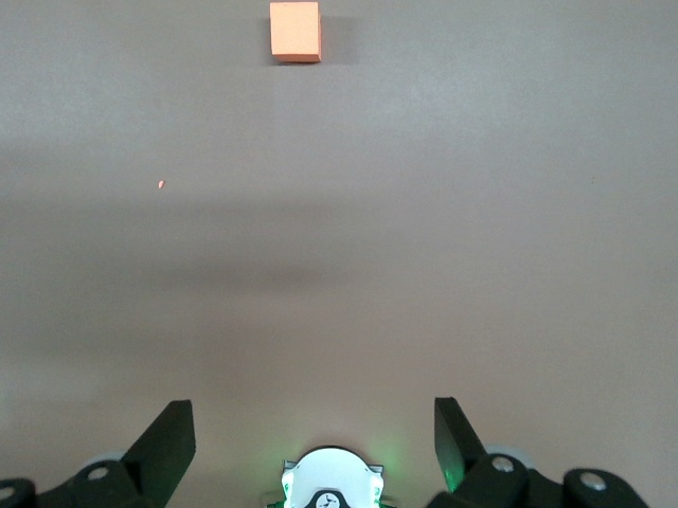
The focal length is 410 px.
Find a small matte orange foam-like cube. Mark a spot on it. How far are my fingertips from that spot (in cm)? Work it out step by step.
Where the fingertips would meet: pixel (314, 404), depth ≈ 16.4 cm
Small matte orange foam-like cube: pixel (295, 20), depth ≈ 51.1 cm
Ahead = object depth − fingertip depth = 51.1 − 16.4 = 34.7 cm
Right of the fingertips ≈ -4.8 cm
Down from the fingertips ≈ -35.5 cm
Distance = √(ahead² + right² + down²) = √(34.7² + (-4.8)² + (-35.5)²) = 49.9 cm
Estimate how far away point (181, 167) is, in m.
0.627
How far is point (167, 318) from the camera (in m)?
0.696
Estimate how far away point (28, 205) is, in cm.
65.5
